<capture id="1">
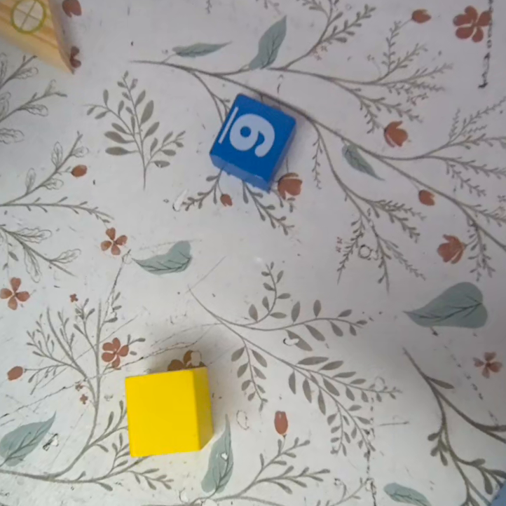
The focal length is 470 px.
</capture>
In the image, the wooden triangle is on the left.
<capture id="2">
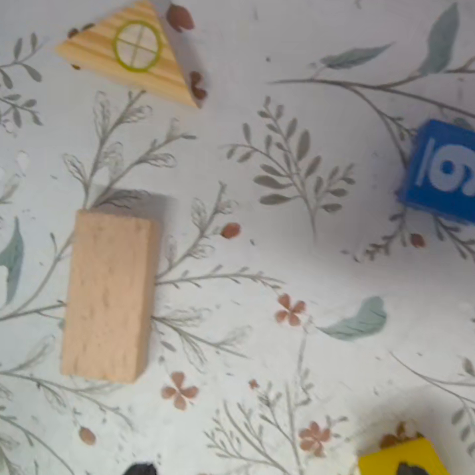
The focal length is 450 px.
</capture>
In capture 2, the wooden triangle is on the left.
